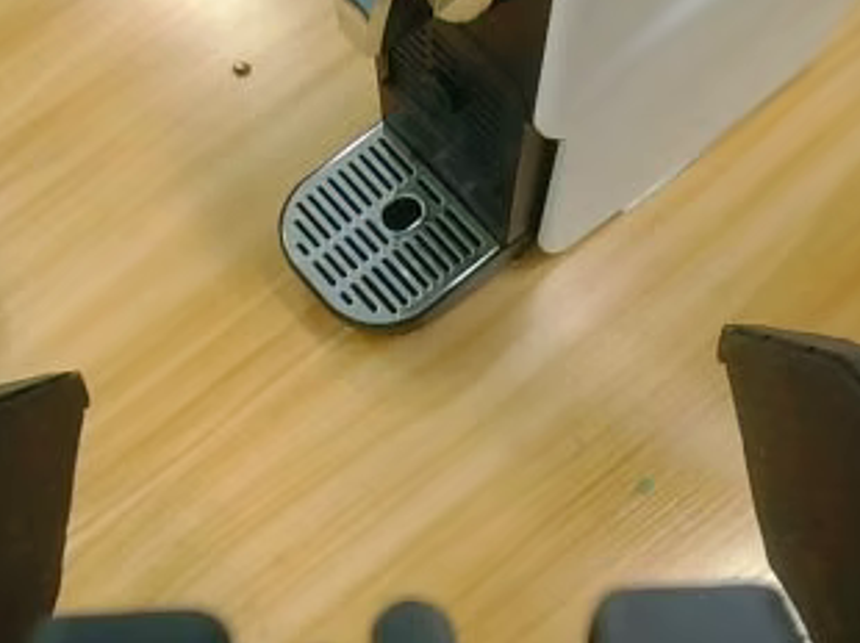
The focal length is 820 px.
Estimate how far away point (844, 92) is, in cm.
39.7
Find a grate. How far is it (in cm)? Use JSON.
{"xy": [378, 239], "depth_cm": 36.0}
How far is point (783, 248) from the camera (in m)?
0.378
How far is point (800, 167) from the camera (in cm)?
38.8
